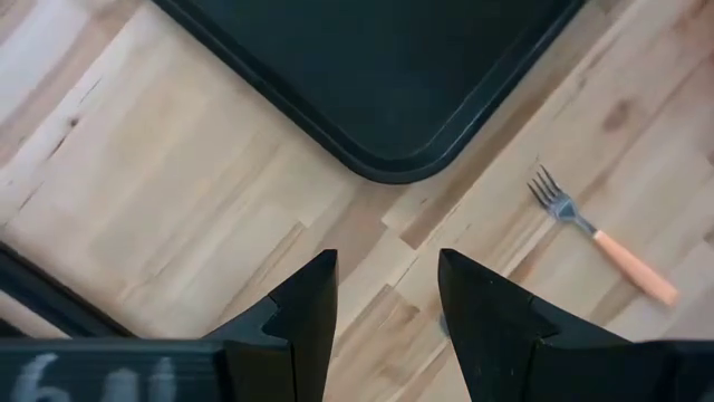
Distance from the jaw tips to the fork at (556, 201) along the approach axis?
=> 233 mm
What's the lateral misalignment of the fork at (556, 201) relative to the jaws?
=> right by 180 mm
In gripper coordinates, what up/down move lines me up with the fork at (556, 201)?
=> down by 61 mm
